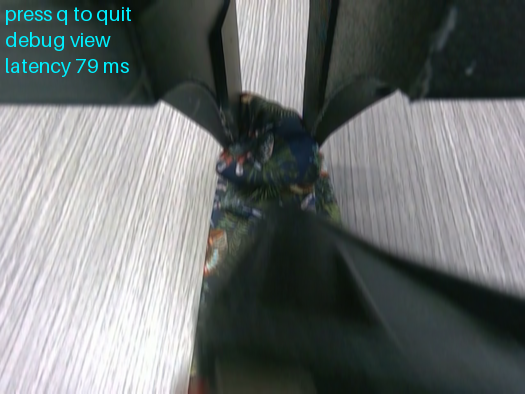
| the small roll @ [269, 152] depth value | 0.11 m |
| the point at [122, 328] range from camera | 0.12 m |
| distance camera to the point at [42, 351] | 0.12 m |
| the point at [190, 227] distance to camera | 0.14 m |
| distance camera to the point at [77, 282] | 0.13 m |
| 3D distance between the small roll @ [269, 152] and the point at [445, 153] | 0.11 m |
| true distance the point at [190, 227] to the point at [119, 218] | 0.03 m |
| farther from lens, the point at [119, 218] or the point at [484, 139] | The point at [484, 139] |
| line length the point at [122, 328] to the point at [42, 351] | 0.03 m |
